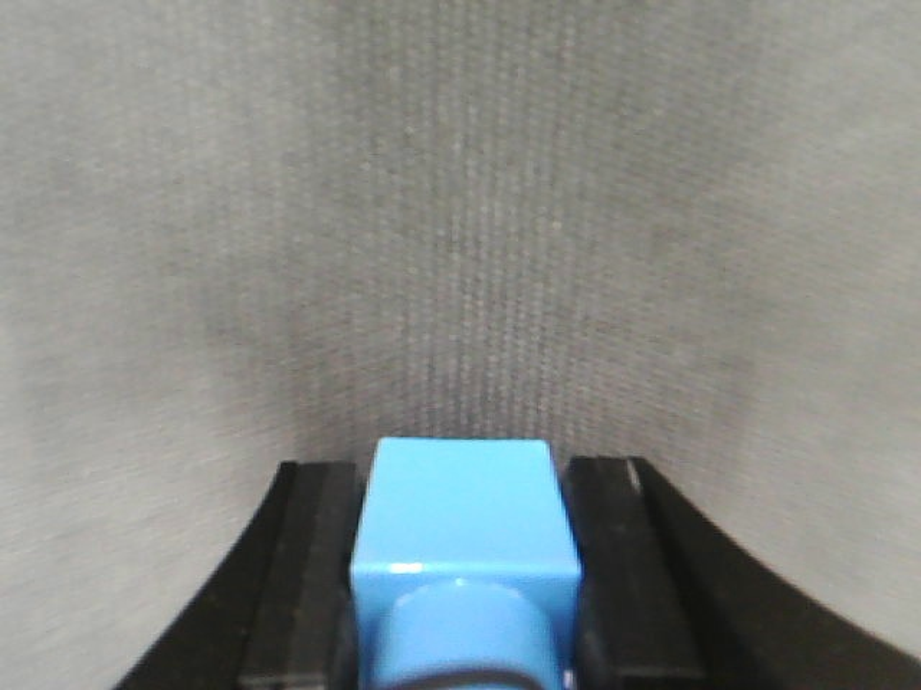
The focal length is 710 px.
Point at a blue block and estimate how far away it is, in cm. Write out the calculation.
Location: (465, 561)
Endpoints: (351, 564), (579, 564)
Size in pixels = 579 - 351 = 228 px
True size: about 2.7 cm
Distance from the camera = focal length * true size / size in pixels = 710 * 2.7 / 228 = 8.4 cm
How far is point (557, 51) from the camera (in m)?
0.10
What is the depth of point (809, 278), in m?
0.11
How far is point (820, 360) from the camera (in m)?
0.12
